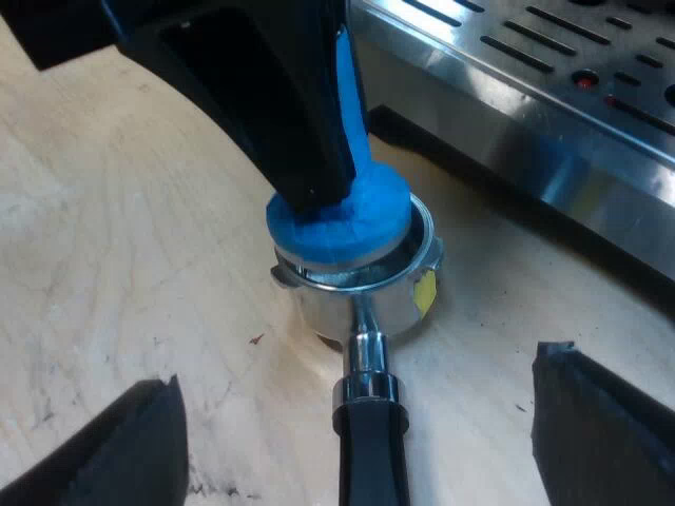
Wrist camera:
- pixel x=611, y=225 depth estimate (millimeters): 241
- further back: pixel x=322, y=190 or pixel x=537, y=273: pixel x=537, y=273
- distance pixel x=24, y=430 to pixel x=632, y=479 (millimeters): 226
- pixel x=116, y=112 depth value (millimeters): 357
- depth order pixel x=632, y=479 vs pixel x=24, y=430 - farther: pixel x=24, y=430
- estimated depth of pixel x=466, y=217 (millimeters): 291
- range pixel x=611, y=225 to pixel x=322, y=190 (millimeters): 116
